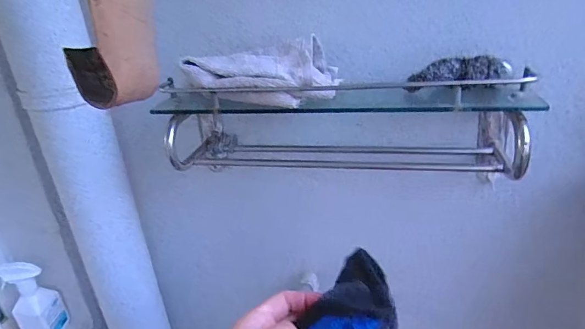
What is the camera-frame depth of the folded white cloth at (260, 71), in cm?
54.8
